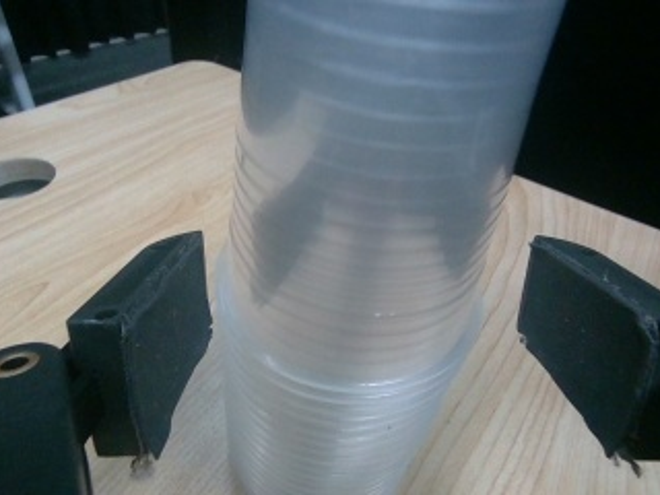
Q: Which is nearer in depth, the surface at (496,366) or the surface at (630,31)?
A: the surface at (496,366)
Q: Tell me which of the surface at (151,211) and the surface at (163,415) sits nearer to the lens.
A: the surface at (163,415)
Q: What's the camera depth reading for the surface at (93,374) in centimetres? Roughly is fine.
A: 7 cm
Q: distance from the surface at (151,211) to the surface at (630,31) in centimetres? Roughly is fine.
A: 44 cm
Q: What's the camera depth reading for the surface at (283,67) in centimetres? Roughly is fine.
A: 7 cm
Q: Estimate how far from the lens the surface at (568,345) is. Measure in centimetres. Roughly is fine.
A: 9 cm
